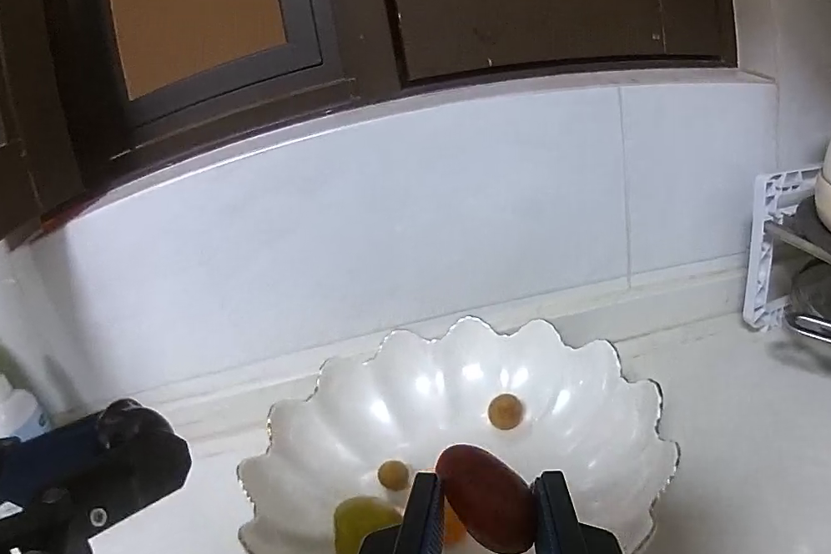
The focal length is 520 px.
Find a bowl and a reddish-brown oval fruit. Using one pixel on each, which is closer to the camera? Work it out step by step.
Bowl: pixel (564, 385), depth ≈ 39.5 cm
Reddish-brown oval fruit: pixel (486, 510), depth ≈ 11.5 cm
Comparison: 11.5 < 39.5
Answer: reddish-brown oval fruit
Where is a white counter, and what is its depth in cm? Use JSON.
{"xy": [814, 526], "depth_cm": 28.4}
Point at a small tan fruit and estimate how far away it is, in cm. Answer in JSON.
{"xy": [506, 411], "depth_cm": 39.7}
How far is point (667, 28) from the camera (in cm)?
42.6
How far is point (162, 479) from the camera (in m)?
0.124
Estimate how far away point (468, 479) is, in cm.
12.0
